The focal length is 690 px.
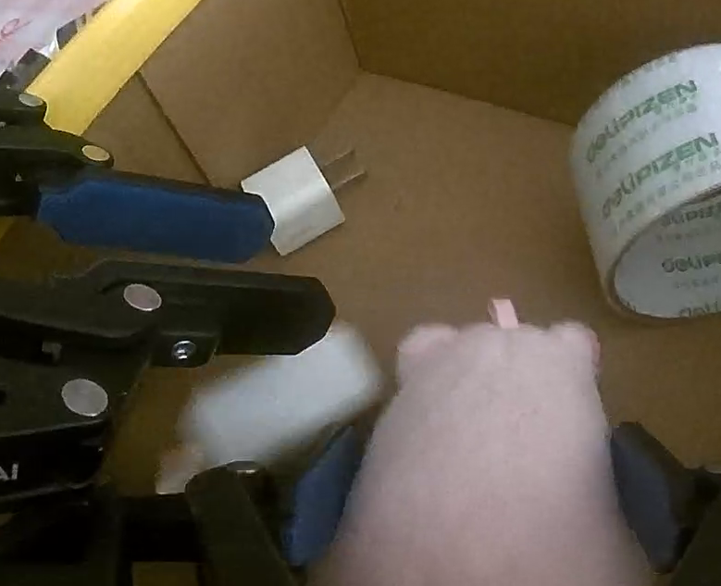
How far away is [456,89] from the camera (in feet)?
0.915

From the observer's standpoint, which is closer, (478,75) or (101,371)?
(101,371)

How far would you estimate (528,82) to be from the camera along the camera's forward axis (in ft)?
0.819

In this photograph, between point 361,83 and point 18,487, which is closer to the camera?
point 18,487

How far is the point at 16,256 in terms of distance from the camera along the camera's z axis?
18.0cm

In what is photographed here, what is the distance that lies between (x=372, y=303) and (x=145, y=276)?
0.135 metres

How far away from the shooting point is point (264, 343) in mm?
143

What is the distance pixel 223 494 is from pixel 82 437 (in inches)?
0.83

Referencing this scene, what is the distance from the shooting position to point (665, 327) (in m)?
0.212

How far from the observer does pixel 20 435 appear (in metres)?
0.080

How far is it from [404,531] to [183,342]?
0.165 ft

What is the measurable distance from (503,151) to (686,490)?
193 mm

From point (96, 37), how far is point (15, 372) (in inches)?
4.98

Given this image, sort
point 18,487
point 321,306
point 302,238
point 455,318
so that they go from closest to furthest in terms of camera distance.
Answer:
point 18,487 → point 321,306 → point 455,318 → point 302,238

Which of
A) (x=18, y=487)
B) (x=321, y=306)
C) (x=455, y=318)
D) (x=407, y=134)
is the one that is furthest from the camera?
(x=407, y=134)

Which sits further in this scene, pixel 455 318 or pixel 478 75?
pixel 478 75

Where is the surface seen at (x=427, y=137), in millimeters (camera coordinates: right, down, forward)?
(26, -63, 275)

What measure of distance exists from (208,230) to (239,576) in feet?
0.365

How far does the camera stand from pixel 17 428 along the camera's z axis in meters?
0.080

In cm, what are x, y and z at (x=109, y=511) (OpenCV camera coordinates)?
(-3.6, 3.0, 8.9)

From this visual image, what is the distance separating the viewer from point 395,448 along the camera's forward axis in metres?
0.123

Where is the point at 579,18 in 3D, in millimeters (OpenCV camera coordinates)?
(70, -90, 206)

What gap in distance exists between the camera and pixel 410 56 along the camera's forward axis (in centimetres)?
27.5
